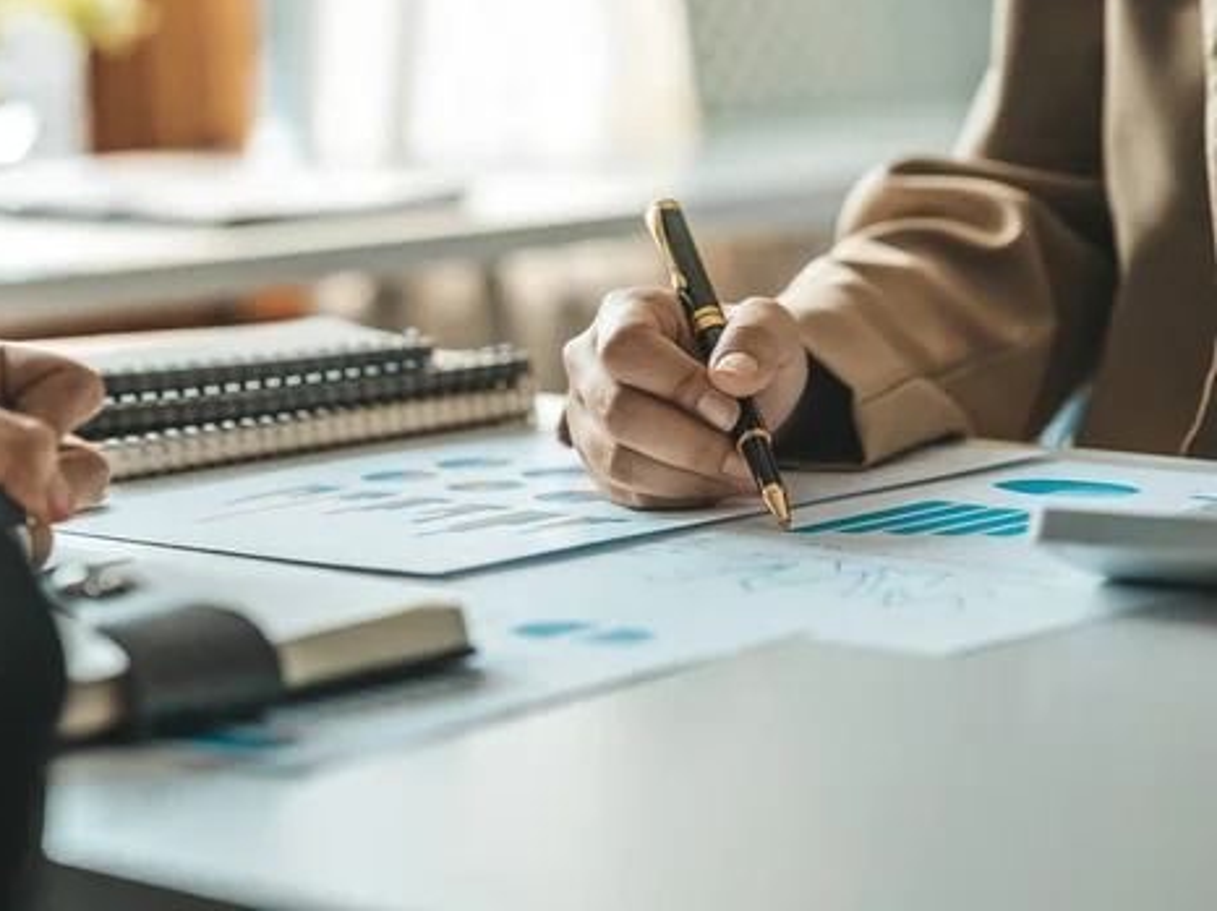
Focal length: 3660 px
the black fountain pen seen at column 706, row 345 → the spiral notebook seen at column 288, row 392 length: 0.20 m
the black fountain pen seen at column 706, row 345 observed depth: 1.34 m
the white paper seen at column 445, row 502 camera depth: 1.33 m
the spiral notebook seen at column 288, row 392 tip-to-tip length: 0.19 m
